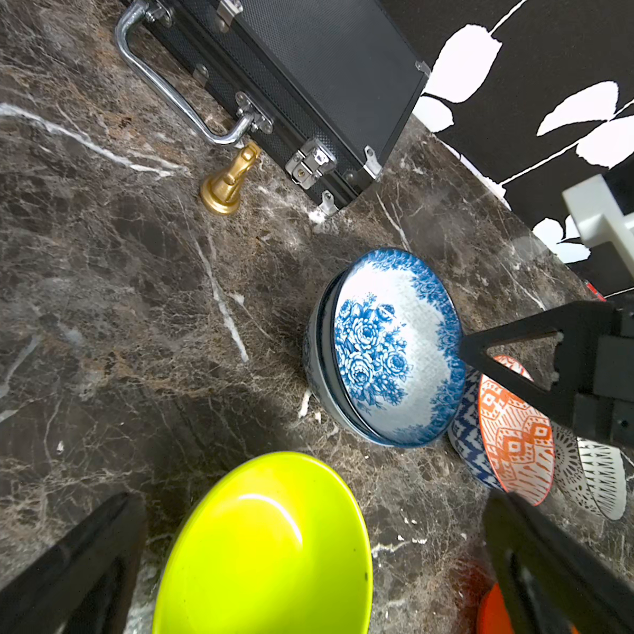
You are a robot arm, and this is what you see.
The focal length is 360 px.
From the wrist camera view, is the plain lime bowl at pixel [266, 553] on the gripper's left side?
Answer:
yes
What forward distance along the gripper's axis separates the fingertips from the plain lime bowl at pixel [266, 553]?
Answer:
roughly 60 mm
